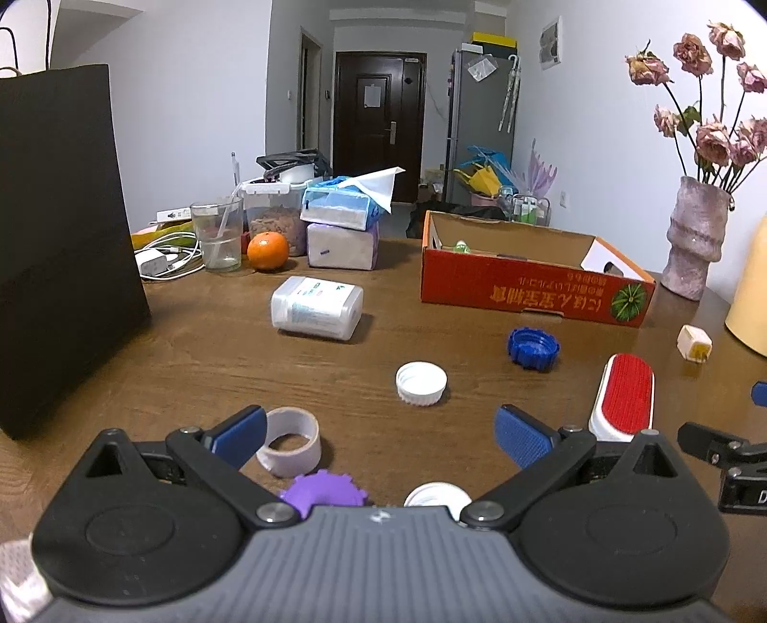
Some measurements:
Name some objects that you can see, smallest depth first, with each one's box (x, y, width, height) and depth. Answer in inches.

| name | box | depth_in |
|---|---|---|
| white bottle cap | [404, 482, 68, 39] | 7.5 |
| purple bottle cap | [280, 470, 87, 49] | 7.6 |
| white tape roll | [256, 407, 65, 71] | 9.4 |
| red and white object | [589, 354, 65, 88] | 9.4 |
| white bottle cap | [396, 362, 51, 44] | 11.3 |
| blue bottle cap | [508, 328, 52, 44] | 13.1 |
| white plastic bottle | [271, 276, 92, 65] | 13.7 |
| red cardboard box | [421, 211, 235, 116] | 16.1 |
| clear glass cup | [190, 196, 54, 76] | 19.3 |
| blue tissue pack | [300, 176, 84, 55] | 19.4 |
| orange fruit | [247, 232, 43, 39] | 19.7 |

